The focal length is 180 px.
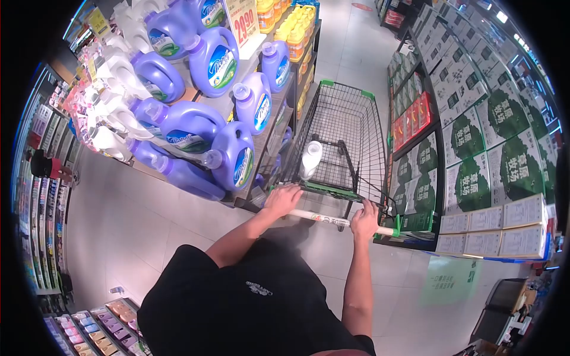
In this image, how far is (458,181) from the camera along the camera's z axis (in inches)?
24.61

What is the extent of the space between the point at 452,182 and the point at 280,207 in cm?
88.6

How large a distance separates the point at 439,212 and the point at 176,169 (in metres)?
1.20

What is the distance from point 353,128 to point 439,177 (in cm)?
68.4

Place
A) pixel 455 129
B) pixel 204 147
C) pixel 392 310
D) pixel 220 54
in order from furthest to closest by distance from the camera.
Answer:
pixel 392 310
pixel 455 129
pixel 204 147
pixel 220 54

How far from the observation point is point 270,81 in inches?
27.31

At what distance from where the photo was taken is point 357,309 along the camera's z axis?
1.281ft

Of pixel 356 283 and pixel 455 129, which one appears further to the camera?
pixel 455 129

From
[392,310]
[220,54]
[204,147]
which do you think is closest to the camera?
[220,54]

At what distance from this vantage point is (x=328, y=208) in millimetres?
1525

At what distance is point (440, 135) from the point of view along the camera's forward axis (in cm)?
80.2

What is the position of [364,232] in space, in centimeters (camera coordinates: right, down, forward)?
(25.1, 14.9, 57.3)

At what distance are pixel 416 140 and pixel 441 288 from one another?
178.2 cm

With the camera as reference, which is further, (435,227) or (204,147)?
(435,227)

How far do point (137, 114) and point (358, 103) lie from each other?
1.26 metres

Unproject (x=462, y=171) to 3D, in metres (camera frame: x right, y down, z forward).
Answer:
(0.855, -0.085, 0.598)

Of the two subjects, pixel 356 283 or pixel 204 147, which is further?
pixel 204 147

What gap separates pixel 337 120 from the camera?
3.954 ft

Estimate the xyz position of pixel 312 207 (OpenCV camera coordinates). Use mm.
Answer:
(192, 163, 1575)

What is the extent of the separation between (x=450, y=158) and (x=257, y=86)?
101.3 cm

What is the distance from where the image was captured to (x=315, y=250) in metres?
1.46

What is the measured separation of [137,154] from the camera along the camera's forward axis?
20.59 inches

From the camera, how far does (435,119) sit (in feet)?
2.80
